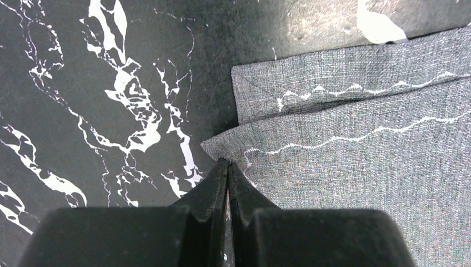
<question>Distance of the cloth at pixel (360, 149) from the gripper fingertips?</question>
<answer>7.8 cm</answer>
